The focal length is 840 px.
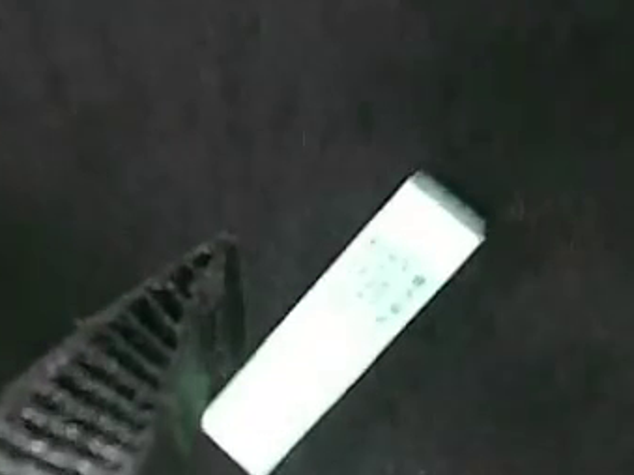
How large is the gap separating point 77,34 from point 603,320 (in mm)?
111

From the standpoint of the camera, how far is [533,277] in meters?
0.15

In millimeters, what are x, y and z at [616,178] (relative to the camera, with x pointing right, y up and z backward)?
(51, 10, -143)

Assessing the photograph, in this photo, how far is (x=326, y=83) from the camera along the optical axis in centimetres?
15.1

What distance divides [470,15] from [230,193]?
0.179 feet

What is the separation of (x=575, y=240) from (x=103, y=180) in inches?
3.52

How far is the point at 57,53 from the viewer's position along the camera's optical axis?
0.16 metres

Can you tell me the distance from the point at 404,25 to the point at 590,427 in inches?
3.13

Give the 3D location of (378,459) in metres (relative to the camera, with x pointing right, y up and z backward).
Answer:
(0.012, -0.042, -0.165)

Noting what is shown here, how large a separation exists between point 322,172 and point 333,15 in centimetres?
2.9

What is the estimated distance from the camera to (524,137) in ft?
0.48

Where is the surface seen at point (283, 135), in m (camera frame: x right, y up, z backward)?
(-0.006, 0.019, -0.154)

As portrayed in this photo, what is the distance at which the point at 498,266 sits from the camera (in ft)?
0.50

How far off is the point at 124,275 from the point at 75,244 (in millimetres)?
12

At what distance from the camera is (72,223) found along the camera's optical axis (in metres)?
0.17

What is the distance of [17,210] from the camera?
0.562ft

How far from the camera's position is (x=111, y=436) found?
97mm

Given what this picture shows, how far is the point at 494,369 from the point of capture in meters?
0.15
